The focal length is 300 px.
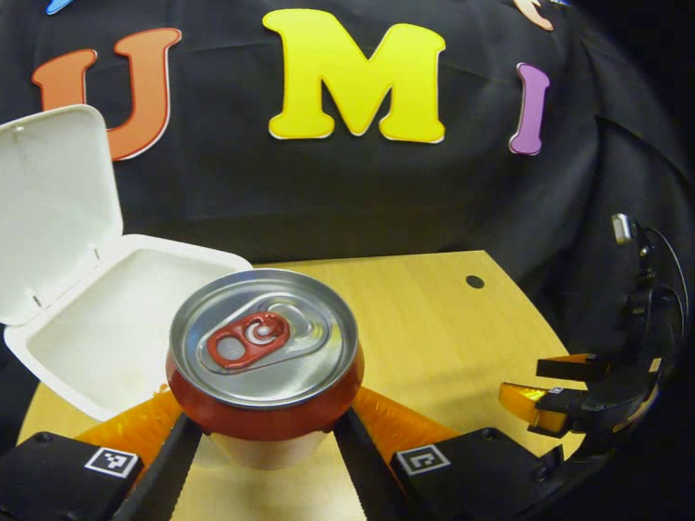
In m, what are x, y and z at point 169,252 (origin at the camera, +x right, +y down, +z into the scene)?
(-0.179, -0.010, 0.259)

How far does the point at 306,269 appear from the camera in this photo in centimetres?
65.5

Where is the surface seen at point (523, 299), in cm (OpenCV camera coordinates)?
(51.2, 11.7, 72.7)

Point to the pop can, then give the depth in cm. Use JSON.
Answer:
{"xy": [265, 353], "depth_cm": 8.2}

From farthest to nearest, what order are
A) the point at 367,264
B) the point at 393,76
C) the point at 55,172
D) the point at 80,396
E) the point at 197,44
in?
the point at 367,264 > the point at 393,76 > the point at 197,44 > the point at 55,172 > the point at 80,396

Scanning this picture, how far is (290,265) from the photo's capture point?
0.655m

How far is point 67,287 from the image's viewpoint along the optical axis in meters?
0.182

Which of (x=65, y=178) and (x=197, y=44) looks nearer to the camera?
(x=65, y=178)

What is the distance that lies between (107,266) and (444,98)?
0.634 meters

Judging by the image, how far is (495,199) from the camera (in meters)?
0.671

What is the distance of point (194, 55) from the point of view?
31.9 centimetres

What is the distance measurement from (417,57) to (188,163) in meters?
0.483

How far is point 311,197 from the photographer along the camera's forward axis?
535 millimetres

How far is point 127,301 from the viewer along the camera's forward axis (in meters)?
0.260

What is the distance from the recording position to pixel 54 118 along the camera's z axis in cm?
12.3

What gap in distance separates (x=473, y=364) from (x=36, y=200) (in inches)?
27.49

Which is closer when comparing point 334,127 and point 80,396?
point 80,396

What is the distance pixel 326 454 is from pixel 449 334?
0.360m
